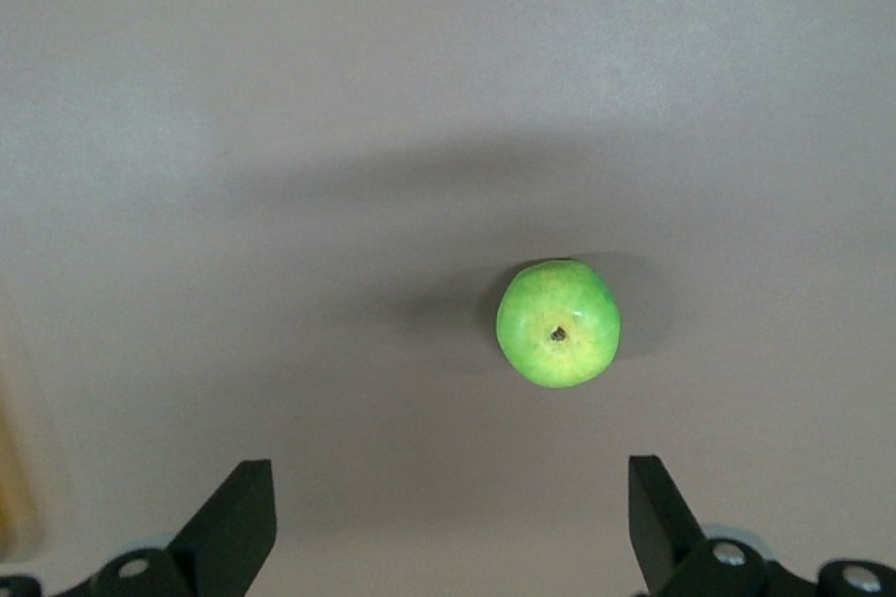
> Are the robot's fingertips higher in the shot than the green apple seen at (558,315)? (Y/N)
N
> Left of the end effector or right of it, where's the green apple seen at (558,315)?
right
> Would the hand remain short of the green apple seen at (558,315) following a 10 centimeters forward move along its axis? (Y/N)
Y
